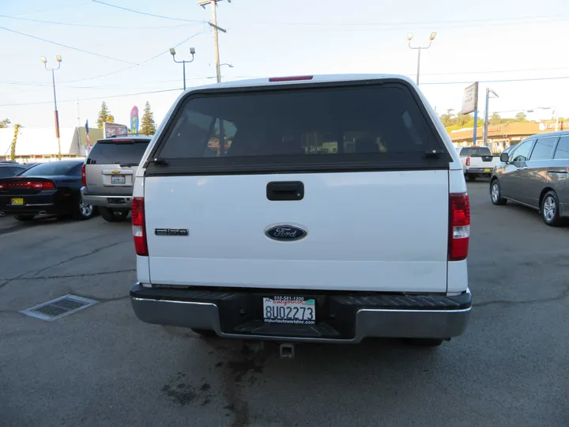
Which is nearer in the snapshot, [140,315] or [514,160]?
[140,315]

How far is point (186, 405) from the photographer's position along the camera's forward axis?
277cm

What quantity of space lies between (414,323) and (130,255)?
533cm

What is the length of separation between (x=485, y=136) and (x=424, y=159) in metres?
42.0

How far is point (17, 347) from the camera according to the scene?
3.65 metres

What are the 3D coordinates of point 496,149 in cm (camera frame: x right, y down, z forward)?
(3017, -916, 5975)

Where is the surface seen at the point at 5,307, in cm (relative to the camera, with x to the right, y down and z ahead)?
(-307, 104, 463)

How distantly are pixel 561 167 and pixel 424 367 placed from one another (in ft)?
21.2

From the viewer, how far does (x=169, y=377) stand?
312 cm

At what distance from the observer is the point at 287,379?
3.06 m

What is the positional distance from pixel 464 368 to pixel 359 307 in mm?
1274

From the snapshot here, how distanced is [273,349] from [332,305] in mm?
1197

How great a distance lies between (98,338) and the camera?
12.5 feet

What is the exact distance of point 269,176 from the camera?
8.33 ft

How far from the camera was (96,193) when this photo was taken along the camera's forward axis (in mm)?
8992

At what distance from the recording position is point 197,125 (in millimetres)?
2967

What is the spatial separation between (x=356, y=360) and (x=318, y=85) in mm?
2100

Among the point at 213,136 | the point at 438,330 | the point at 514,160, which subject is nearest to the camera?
the point at 438,330

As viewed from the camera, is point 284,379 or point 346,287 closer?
point 346,287

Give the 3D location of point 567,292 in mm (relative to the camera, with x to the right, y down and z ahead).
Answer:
(3152, 877, 4688)

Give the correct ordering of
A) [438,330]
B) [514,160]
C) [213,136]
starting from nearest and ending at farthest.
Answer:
[438,330]
[213,136]
[514,160]

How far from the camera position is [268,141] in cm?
280
